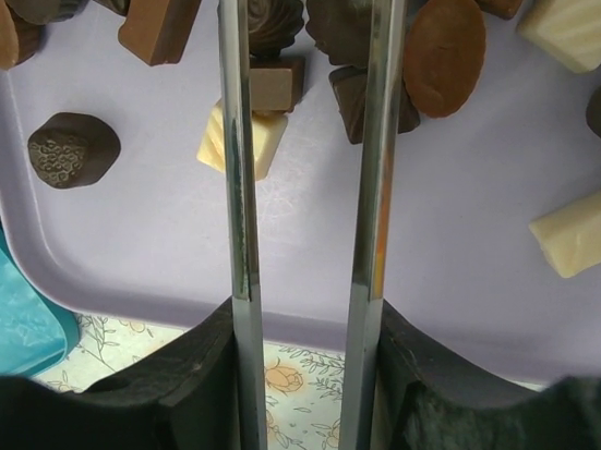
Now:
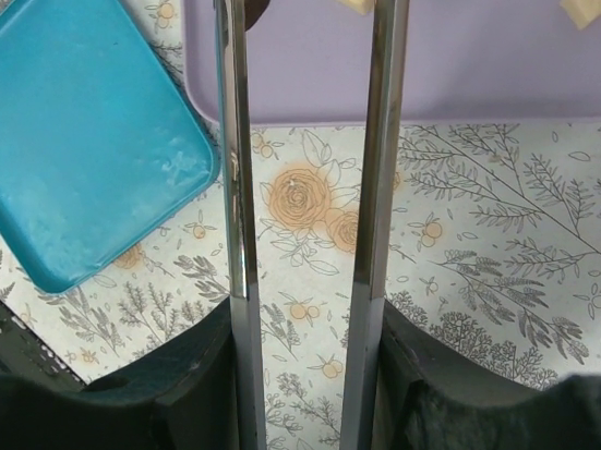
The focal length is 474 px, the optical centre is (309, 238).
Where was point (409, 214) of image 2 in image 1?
[313, 415]
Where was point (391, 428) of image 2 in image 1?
on the gripper
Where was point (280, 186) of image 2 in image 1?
hidden
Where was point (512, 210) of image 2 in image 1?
hidden
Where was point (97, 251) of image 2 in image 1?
out of view
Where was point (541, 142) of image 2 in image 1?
hidden
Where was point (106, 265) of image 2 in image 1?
out of view
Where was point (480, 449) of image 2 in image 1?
on the gripper
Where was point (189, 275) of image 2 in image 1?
hidden
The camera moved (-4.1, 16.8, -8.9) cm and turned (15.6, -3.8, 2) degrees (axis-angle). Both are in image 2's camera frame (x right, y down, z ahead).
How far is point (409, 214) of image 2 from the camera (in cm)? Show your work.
Match in image 1: (313, 415)
Lens distortion: small
With the camera's turn undone = (313, 415) rotated by (-15.6, 3.8, -2) degrees = (358, 583)
Shift in y = 583 - 214 = 369 px
Pixels from centre = 583 - 238 = 345 px
Depth = (focal length · move down - pixels from centre · move ahead) / shift = (474 · 16.8 - 345 · (-8.9)) / 369 = (7963.2 - (-3070.5)) / 369 = 11033.7 / 369 = 29.9 cm
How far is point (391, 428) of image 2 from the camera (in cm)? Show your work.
Match in image 1: it moves with the camera, so can't triangulate
Depth ≈ 8.8 cm
